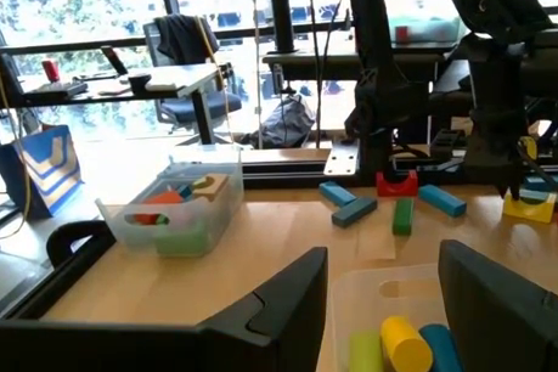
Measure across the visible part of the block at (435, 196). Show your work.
Physical size ≈ 7.7 cm
Edge pixels: (419, 187), (464, 213)
Apparent size = √((464 - 419)² + (213 - 187)²) = 52 px
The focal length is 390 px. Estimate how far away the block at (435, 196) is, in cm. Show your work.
Distance from the camera = focal length · physical size / apparent size = 390 · 7.7 / 52 = 57.8 cm
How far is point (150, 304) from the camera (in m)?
0.429
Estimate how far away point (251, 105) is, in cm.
320.8
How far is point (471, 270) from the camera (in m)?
0.083
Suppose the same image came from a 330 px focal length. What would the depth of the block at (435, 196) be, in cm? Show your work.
Distance from the camera = focal length · physical size / apparent size = 330 · 7.7 / 52 = 48.9 cm
